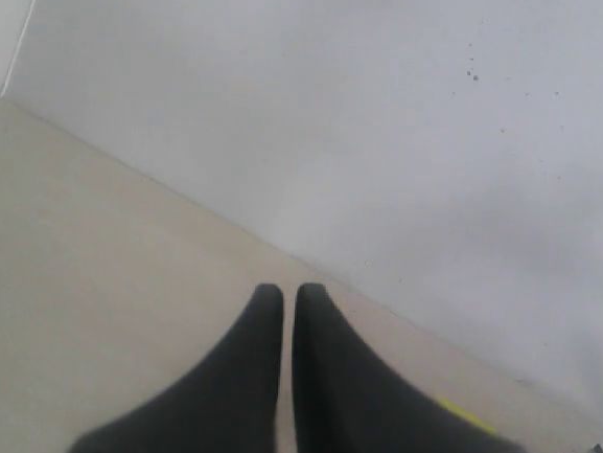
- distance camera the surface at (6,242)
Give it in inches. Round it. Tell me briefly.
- Around 18 inches.
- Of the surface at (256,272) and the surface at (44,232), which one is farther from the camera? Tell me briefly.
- The surface at (256,272).
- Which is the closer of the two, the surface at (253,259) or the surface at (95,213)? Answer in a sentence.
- The surface at (95,213) is closest.
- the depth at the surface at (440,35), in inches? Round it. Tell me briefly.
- Maybe 23 inches.
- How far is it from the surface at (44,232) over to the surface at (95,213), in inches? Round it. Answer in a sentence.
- I'd say 3 inches.
